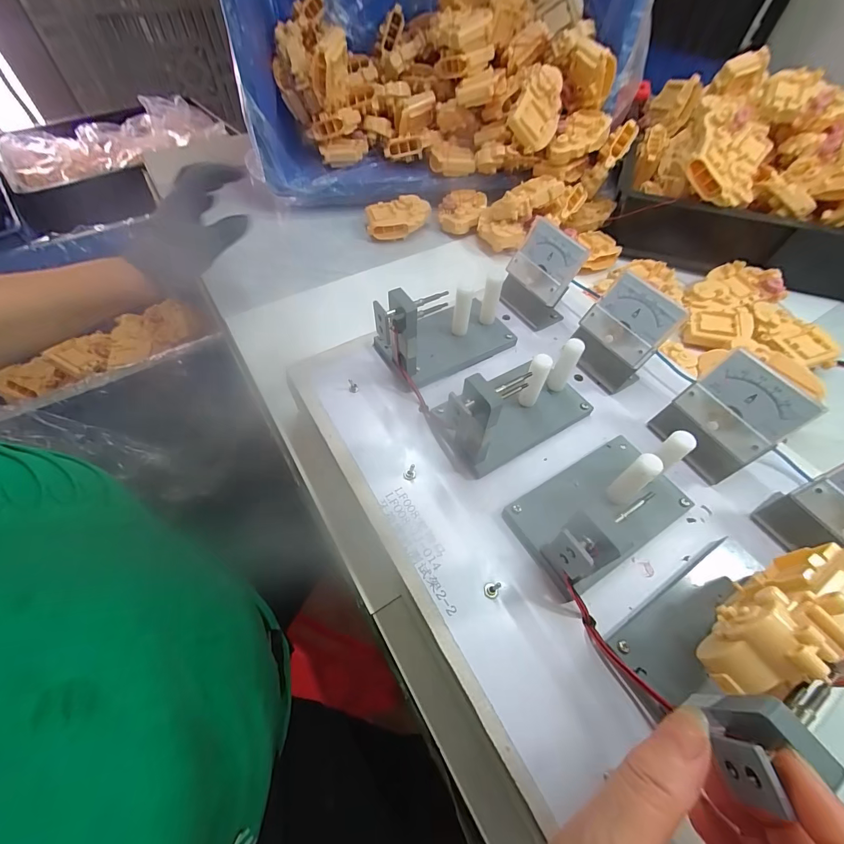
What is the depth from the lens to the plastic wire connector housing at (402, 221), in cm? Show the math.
Edges: (366, 228), (431, 209)
Real span parallel to the image plane: about 10.6 cm
Apparent span = sqrt((431 - 366)^2 + (228 - 209)^2) = 68 px
Focal length: about 380 px
Distance = focal length * real span / apparent span = 380 * 10.6 / 68 = 59.2 cm
